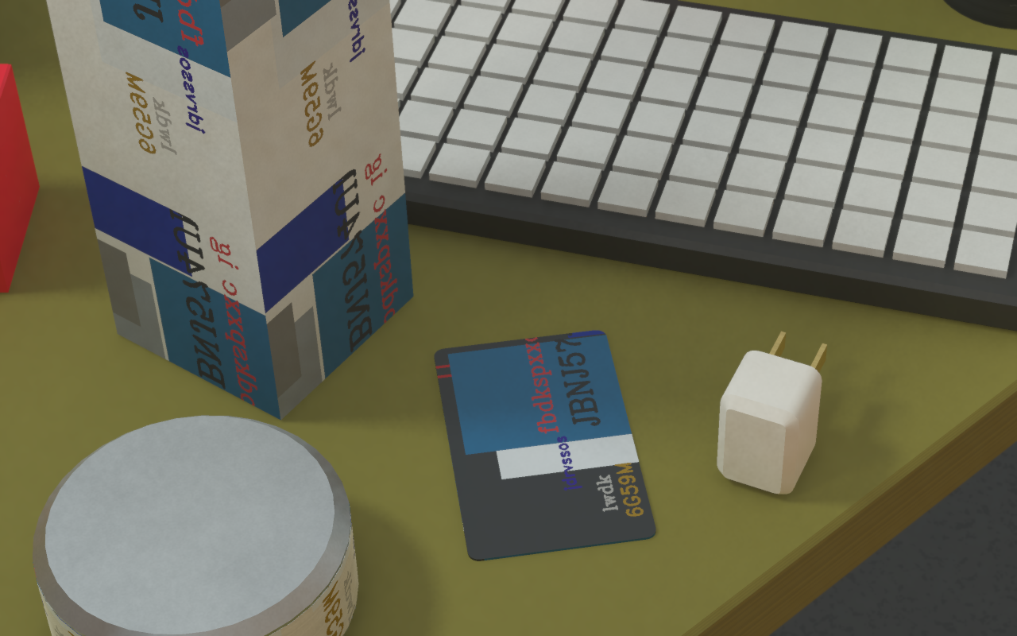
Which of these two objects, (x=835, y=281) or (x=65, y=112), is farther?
(x=65, y=112)

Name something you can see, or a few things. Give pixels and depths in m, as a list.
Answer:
- can (199, 536): 0.572 m
- keyboard (718, 145): 0.713 m

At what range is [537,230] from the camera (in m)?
0.697

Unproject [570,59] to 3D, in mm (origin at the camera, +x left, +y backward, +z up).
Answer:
(-21, -749, 90)

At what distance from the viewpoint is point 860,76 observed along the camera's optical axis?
2.419 feet

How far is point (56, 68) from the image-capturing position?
2.566ft

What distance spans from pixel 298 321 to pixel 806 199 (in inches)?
6.77

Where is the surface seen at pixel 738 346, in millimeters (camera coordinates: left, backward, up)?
(-71, -668, -9)

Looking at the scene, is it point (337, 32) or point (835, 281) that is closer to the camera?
point (337, 32)

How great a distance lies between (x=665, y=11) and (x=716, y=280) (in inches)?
4.90

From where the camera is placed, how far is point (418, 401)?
2.149 ft

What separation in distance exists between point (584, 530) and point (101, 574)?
0.138 m

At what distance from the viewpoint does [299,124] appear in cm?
59.6

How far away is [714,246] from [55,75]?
257mm

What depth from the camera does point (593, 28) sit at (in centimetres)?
76.2

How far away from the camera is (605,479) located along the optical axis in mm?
628

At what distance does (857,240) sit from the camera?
2.220 ft

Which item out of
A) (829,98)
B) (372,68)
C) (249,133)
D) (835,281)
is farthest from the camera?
(829,98)
